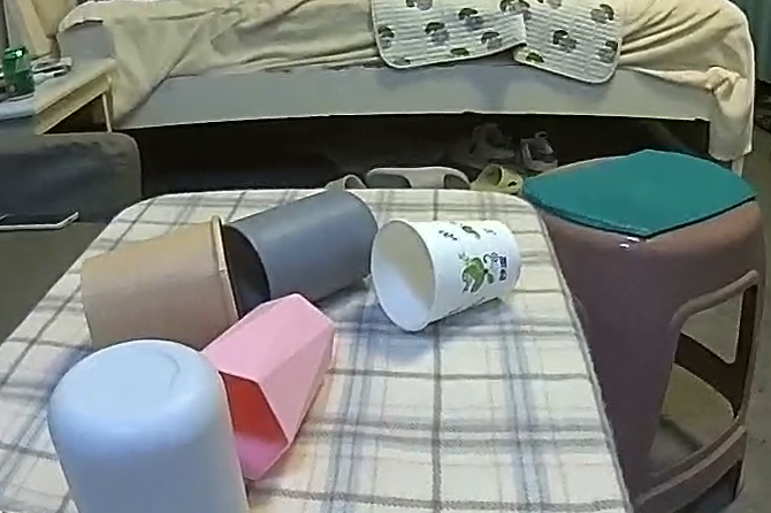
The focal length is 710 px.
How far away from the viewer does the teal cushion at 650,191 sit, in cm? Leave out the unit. 76.7
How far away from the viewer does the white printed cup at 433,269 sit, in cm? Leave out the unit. 42.0
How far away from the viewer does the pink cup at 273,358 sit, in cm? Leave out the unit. 33.8
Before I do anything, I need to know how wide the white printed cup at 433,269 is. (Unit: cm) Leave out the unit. 5.9
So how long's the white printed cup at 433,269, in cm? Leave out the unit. 9.9
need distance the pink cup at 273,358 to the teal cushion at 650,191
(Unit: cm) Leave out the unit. 60.2
